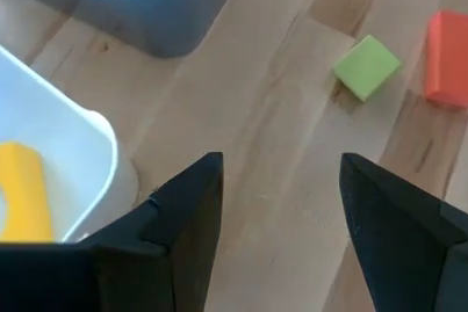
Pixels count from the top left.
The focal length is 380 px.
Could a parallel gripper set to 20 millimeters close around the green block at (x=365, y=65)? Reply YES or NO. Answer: NO
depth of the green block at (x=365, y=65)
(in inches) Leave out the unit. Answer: 9.3
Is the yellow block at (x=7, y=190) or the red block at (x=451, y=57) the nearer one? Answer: yellow block
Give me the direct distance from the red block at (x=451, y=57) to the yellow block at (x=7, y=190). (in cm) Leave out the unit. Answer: 27.1
